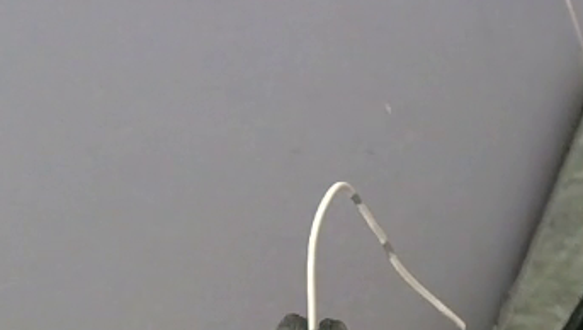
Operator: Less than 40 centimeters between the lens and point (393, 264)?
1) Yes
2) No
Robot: 2) No
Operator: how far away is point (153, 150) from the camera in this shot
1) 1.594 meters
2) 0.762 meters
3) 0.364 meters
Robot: 3) 0.364 meters
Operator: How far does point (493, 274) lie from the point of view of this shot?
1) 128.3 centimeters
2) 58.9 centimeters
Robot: 2) 58.9 centimeters
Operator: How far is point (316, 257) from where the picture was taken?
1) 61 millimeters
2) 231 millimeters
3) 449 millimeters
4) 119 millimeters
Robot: 3) 449 millimeters
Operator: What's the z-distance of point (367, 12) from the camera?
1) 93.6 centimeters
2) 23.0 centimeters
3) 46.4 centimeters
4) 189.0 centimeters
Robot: 3) 46.4 centimeters
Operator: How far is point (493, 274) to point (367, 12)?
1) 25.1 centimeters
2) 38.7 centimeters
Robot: 1) 25.1 centimeters
